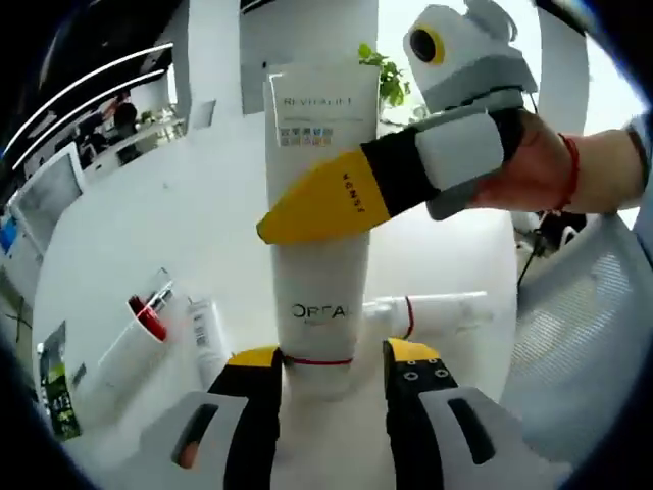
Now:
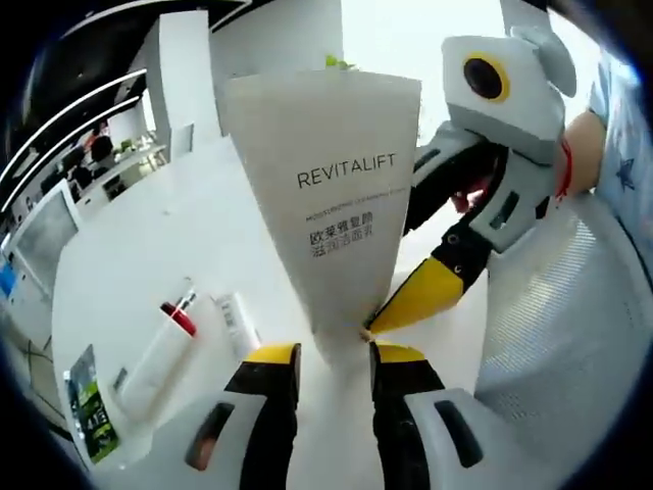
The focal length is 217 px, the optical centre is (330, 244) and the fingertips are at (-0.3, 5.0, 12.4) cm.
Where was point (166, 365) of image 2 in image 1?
[128, 370]
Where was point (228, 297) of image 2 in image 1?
[204, 303]
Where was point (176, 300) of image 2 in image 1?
[147, 295]
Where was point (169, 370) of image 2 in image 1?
[132, 375]
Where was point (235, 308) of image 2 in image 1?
[209, 320]
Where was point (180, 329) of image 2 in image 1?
[145, 331]
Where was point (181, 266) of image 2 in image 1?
[163, 253]
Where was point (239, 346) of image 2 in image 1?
[207, 370]
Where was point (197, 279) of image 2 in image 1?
[175, 273]
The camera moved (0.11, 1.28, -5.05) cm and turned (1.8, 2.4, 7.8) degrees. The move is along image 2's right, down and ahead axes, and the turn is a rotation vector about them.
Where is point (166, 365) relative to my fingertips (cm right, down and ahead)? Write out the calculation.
In image 1: (128, 370)
Lens distortion: too large to triangulate
Depth by eye ≈ 13.1 cm
Right of the camera ≈ -14.8 cm
Down from the camera ≈ 11.0 cm
Offset = (right, down, depth) − fingertips = (-14.8, 11.0, 13.1) − (-0.3, 5.0, 12.4) = (-14.5, 6.0, 0.7) cm
If I closed now, would that point be between the fingertips? no
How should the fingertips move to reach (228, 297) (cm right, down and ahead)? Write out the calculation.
In image 1: (204, 303)
Lens distortion: too large to triangulate
Depth by eye ≈ 19.2 cm
Right of the camera ≈ -10.0 cm
Down from the camera ≈ 5.2 cm
Offset = (right, down, depth) − fingertips = (-10.0, 5.2, 19.2) − (-0.3, 5.0, 12.4) = (-9.7, 0.2, 6.8) cm
If I closed now, would that point be between the fingertips? no
